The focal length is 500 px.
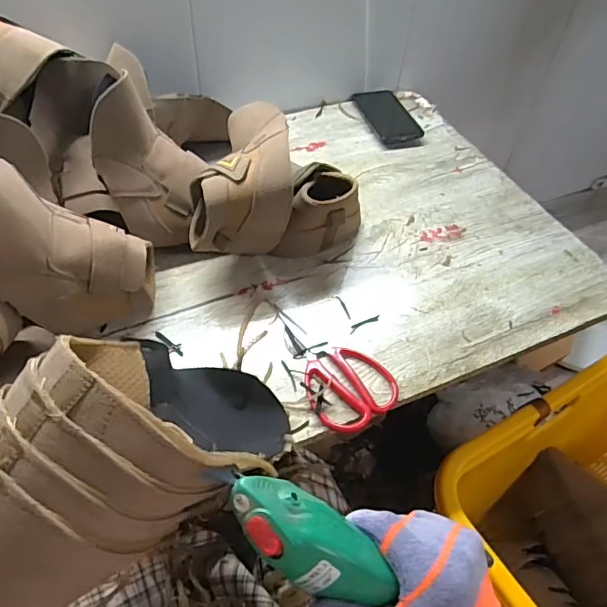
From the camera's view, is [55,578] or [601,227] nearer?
[55,578]

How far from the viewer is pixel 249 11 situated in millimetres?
830

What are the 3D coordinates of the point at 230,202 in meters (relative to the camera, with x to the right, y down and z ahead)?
(-0.085, -0.117, 0.577)

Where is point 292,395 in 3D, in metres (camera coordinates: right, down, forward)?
(-0.012, 0.102, 0.557)

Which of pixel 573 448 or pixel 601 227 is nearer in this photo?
pixel 573 448

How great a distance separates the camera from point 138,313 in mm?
609

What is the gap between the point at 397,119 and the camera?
0.952m

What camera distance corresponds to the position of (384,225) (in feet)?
2.510

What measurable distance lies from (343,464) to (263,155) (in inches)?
28.33

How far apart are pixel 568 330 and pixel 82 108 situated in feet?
2.236

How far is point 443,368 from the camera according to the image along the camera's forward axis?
596 mm

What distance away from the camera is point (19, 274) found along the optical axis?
48.2 centimetres

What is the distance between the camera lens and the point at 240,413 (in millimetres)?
454

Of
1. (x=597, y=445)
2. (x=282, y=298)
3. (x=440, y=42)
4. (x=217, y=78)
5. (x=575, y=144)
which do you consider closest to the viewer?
(x=282, y=298)

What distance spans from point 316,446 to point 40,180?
73.4cm

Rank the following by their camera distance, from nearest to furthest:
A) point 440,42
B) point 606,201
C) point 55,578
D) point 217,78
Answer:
point 55,578 → point 217,78 → point 440,42 → point 606,201

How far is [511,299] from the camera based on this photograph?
0.678 metres

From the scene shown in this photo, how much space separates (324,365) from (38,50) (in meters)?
0.495

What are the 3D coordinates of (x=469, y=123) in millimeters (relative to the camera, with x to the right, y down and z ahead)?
(429, -466, 1292)

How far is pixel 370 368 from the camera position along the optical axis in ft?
1.932

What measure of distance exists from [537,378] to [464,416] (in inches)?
12.63

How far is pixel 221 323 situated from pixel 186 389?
0.176 m

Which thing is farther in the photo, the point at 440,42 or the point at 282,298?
the point at 440,42
